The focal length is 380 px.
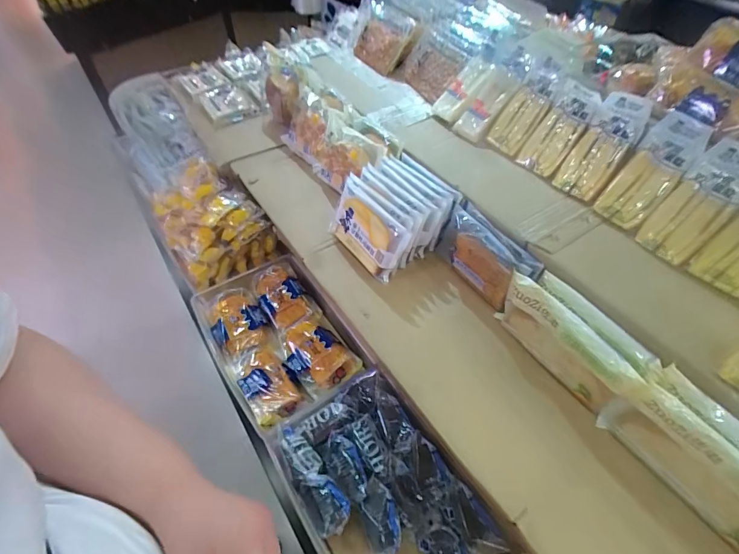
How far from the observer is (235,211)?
0.721m

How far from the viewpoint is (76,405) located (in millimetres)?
352

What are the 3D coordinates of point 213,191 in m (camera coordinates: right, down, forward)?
(-0.304, -0.166, 0.740)

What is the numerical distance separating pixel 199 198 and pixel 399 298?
0.444m

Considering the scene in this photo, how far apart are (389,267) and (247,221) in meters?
0.317

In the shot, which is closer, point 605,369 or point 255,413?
point 605,369

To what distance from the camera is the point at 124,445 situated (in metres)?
0.355

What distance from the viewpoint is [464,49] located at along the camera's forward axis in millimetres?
736

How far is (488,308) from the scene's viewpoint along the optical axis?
56.7cm

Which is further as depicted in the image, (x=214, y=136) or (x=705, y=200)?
(x=214, y=136)

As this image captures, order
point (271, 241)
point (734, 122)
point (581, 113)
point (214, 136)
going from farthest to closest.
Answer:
point (214, 136) → point (271, 241) → point (581, 113) → point (734, 122)

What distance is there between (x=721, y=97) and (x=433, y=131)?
1.303ft

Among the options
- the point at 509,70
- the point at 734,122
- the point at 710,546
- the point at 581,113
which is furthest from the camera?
the point at 509,70

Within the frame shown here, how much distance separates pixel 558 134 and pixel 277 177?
50.0cm

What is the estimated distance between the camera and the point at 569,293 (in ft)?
1.602

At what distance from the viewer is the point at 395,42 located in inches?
32.61

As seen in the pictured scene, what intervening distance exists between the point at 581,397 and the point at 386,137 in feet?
1.591

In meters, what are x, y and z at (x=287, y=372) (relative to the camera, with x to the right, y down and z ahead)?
(-0.138, 0.161, 0.643)

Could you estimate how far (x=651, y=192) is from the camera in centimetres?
52.1

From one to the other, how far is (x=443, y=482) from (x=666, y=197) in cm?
48.1

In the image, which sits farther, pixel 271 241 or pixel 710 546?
pixel 271 241

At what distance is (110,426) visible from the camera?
1.176ft

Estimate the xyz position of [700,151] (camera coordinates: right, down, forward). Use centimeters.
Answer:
(41.6, -15.7, 47.7)
